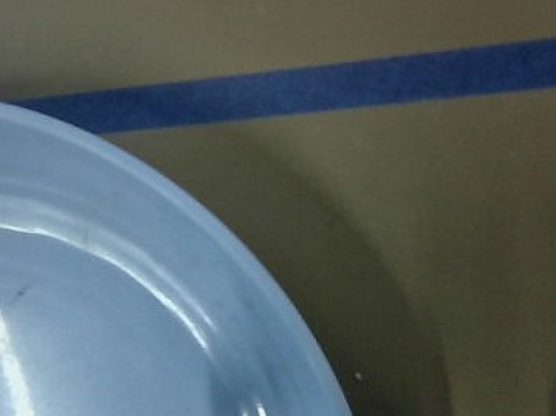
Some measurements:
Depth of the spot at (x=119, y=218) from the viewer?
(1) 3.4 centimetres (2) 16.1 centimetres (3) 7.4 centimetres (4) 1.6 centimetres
(2) 16.1 centimetres
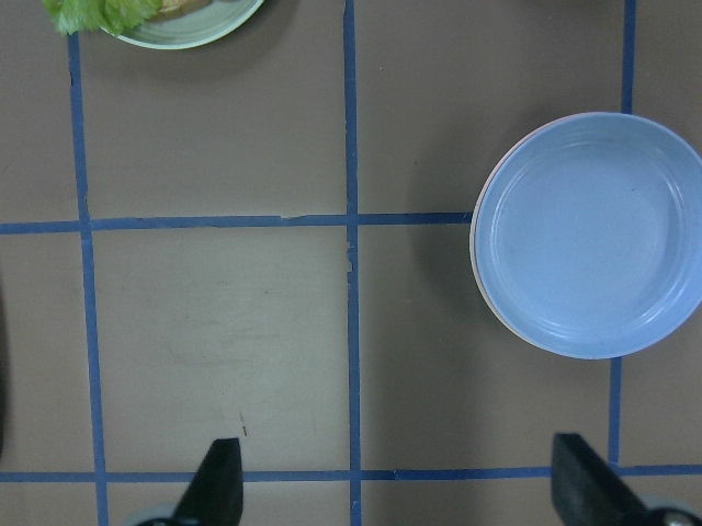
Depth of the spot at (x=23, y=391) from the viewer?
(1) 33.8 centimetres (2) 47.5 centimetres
(2) 47.5 centimetres
